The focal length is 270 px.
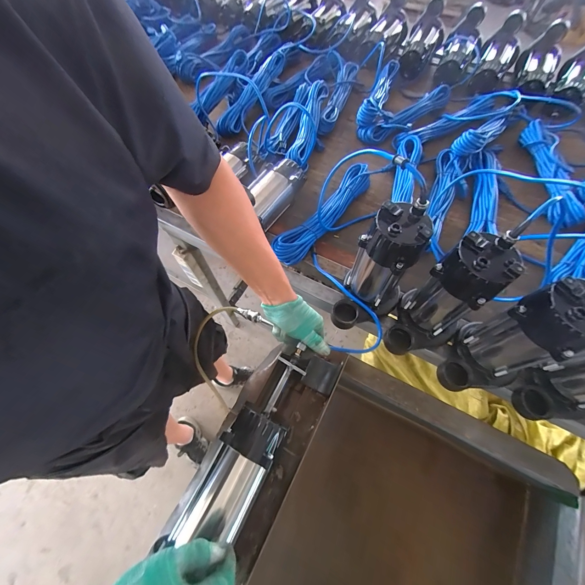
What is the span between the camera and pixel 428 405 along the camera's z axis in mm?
508

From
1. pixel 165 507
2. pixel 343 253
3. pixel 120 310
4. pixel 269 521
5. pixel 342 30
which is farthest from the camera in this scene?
pixel 165 507

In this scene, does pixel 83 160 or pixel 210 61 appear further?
pixel 210 61

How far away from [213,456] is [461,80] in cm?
122.1

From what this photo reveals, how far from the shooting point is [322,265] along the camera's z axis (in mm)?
656

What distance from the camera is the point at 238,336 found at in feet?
4.529

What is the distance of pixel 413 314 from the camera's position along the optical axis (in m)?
0.544

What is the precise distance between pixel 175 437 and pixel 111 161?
1.094m

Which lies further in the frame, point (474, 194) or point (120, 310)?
point (474, 194)

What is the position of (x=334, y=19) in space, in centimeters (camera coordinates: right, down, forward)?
(15.5, -101.1, 101.4)

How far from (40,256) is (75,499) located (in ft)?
4.587

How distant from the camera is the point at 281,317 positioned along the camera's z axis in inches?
18.11

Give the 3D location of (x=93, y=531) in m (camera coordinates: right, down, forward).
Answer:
(-0.799, 0.962, 1.102)

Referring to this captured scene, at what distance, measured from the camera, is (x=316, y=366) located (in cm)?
53.3

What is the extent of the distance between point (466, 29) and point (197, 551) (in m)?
1.498

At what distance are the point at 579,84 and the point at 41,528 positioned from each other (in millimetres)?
2336

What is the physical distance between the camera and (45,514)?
1064 millimetres

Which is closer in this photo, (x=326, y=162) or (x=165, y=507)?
(x=326, y=162)

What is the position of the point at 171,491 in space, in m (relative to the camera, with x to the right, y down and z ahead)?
(-0.485, 0.793, 1.095)

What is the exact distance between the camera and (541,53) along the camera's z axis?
865 mm

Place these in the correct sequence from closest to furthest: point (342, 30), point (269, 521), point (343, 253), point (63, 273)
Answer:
1. point (63, 273)
2. point (269, 521)
3. point (343, 253)
4. point (342, 30)

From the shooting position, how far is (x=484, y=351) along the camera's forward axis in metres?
0.497

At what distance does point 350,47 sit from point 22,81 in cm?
118.3
